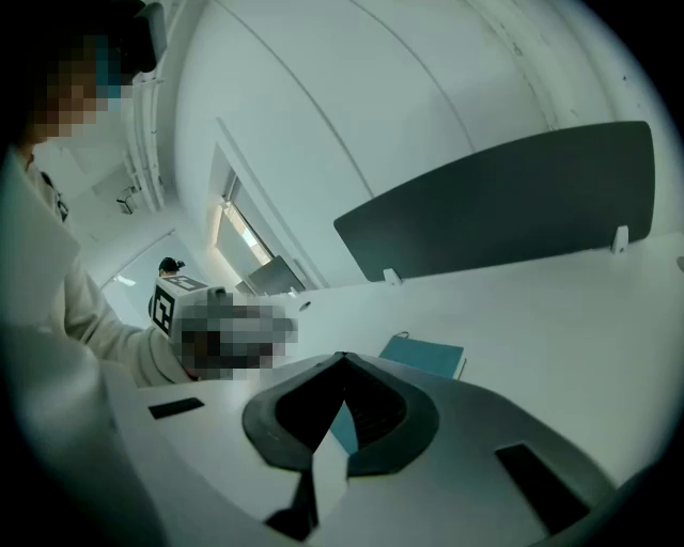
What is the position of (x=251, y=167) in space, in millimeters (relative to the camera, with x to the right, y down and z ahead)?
(-466, -541, 648)

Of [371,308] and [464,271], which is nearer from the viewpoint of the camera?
[464,271]

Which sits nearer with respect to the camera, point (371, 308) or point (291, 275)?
point (371, 308)

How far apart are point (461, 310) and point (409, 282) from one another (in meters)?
0.186

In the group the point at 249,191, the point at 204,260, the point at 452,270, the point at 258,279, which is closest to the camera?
the point at 452,270

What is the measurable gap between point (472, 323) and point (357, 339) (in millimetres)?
263

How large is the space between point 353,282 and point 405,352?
1.736 ft

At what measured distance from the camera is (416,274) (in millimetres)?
430

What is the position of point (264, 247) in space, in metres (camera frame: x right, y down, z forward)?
(-0.770, -0.270, 1.430)

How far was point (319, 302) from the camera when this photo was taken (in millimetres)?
695

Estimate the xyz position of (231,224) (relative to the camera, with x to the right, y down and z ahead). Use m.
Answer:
(-1.204, -0.537, 1.456)

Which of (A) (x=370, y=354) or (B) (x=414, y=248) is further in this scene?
(B) (x=414, y=248)

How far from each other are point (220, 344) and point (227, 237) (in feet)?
6.921

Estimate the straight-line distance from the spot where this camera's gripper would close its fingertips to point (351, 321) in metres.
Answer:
0.372

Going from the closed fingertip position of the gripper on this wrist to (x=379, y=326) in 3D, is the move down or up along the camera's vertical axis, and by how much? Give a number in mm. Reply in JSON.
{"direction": "down", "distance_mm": 74}

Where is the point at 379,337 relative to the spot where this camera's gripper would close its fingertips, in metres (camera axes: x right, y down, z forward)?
(0.088, 0.091, 0.251)

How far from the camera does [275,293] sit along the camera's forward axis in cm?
118.6

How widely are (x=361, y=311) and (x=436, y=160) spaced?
1.541 feet

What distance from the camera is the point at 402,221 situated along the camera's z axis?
1.190ft

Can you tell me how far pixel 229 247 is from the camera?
73.04 inches

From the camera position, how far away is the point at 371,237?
433 mm

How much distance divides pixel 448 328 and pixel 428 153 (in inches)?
16.61

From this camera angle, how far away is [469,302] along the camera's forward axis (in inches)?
11.30

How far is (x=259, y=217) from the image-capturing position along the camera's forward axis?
1.196 m

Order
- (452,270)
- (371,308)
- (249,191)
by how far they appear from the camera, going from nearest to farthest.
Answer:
1. (452,270)
2. (371,308)
3. (249,191)

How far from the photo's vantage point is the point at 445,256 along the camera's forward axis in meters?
0.358

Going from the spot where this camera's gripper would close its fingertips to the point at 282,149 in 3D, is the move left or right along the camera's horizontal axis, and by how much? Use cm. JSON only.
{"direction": "left", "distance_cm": 23.8}
